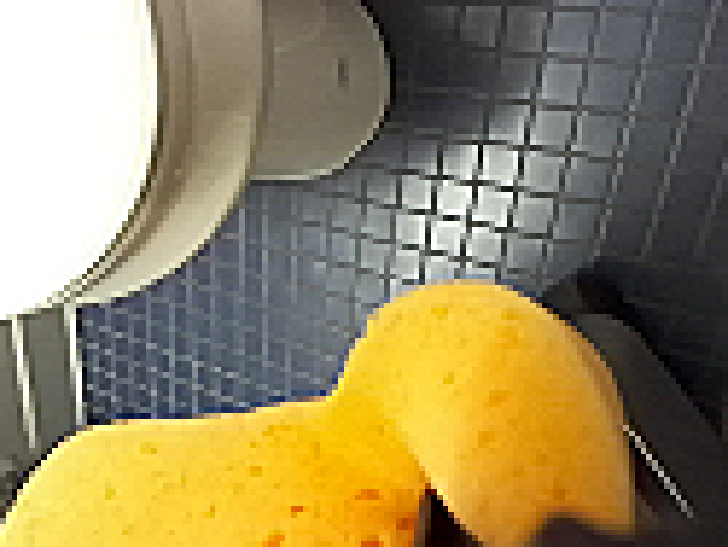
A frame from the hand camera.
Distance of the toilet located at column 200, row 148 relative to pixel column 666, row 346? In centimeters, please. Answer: 57.2
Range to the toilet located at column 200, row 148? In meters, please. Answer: 0.299
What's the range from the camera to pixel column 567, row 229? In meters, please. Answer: 0.608
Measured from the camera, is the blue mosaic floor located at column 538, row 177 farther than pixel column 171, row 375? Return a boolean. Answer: False
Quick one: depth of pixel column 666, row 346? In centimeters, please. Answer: 59.4
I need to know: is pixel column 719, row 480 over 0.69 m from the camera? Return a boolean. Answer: False
